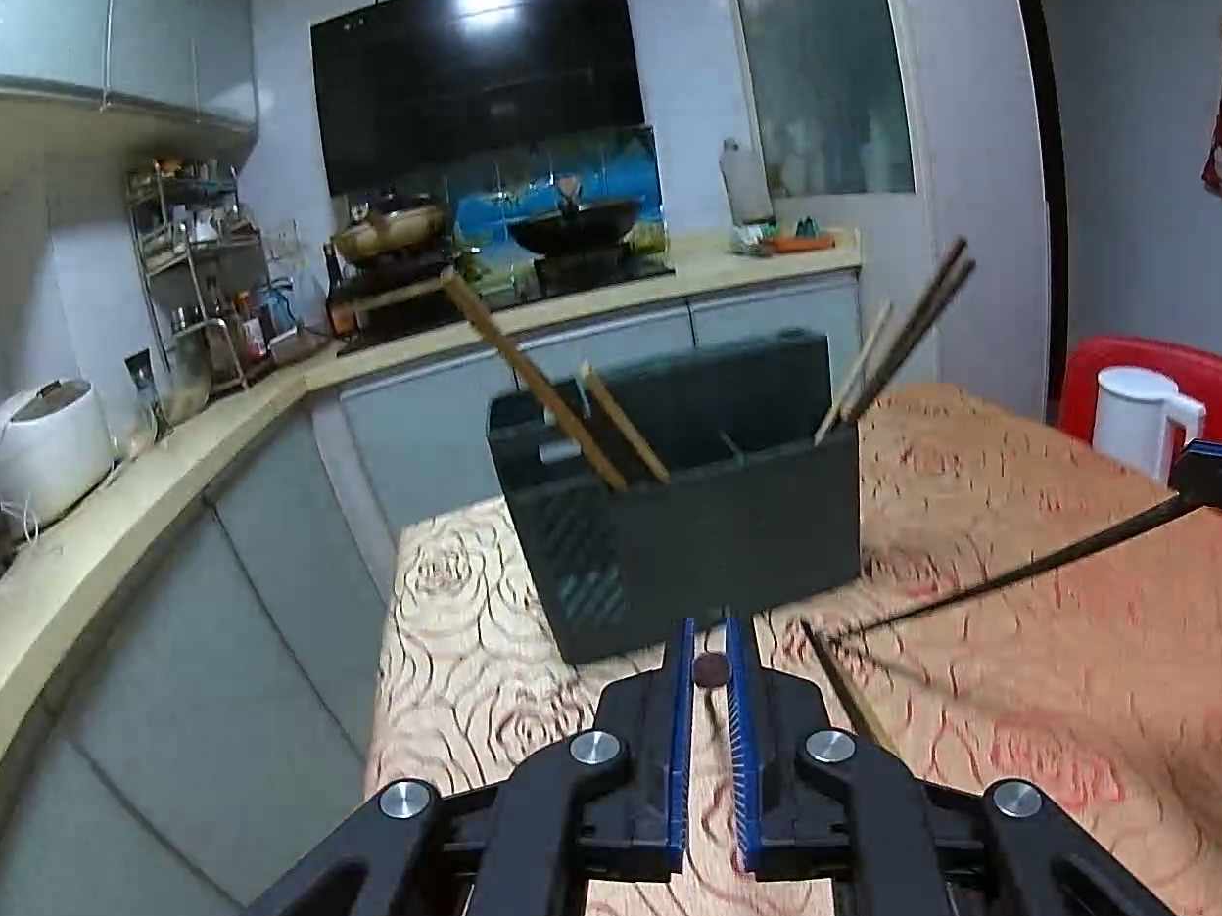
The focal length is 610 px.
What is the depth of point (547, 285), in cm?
126.3
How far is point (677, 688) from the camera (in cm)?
9.8
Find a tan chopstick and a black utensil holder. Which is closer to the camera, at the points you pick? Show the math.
Tan chopstick: at (590, 380), depth ≈ 28.0 cm
Black utensil holder: at (753, 521), depth ≈ 36.0 cm
Compare the depths: 28.0 < 36.0
Closer: tan chopstick
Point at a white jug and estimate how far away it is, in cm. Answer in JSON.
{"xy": [1140, 402], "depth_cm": 67.7}
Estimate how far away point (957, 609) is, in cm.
36.3
